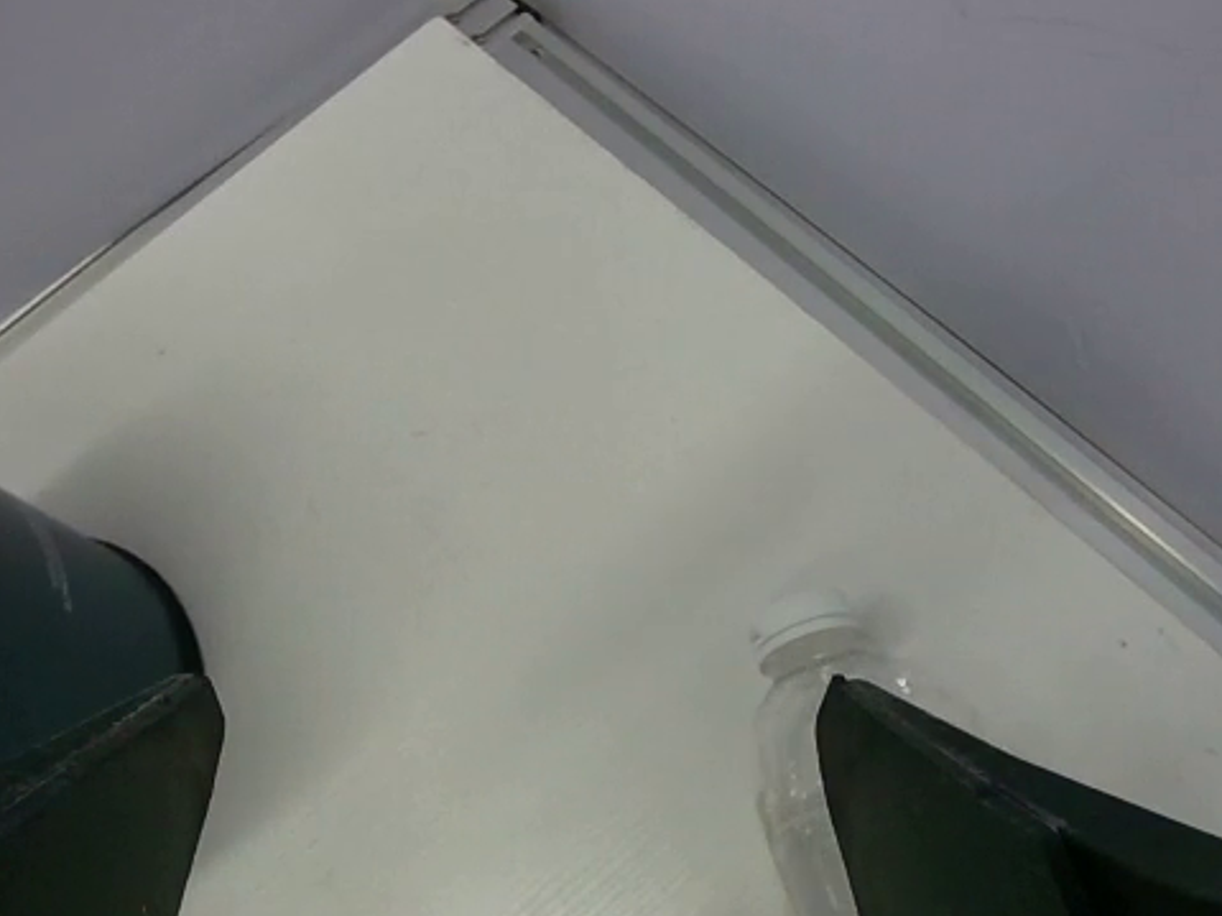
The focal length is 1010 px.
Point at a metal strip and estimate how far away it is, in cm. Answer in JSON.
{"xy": [1067, 475], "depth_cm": 42.8}
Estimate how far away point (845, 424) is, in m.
0.445
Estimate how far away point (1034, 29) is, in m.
0.333
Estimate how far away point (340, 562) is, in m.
0.492
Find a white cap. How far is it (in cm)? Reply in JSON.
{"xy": [812, 621], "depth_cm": 36.4}
